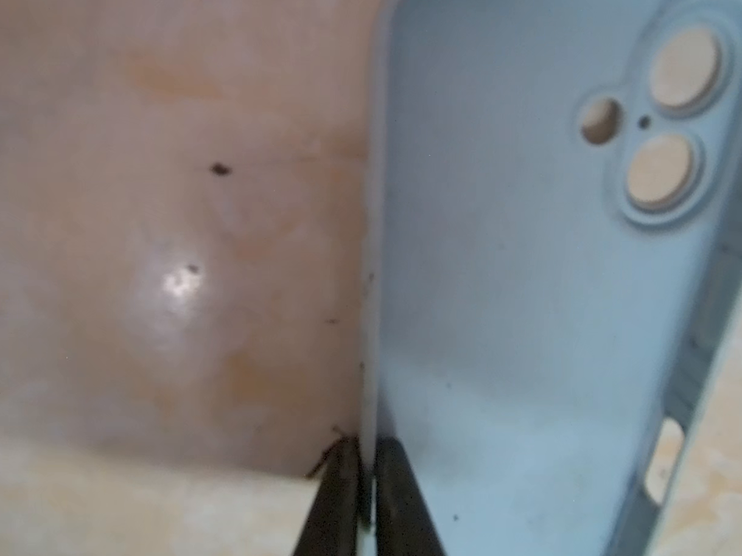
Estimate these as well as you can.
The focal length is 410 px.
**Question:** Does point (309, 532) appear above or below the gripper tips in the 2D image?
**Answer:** Below

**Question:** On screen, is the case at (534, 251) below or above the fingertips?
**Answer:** Above

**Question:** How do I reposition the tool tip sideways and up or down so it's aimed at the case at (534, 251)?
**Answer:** Right 36 mm and up 46 mm

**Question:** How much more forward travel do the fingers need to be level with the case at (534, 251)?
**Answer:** About 13 mm

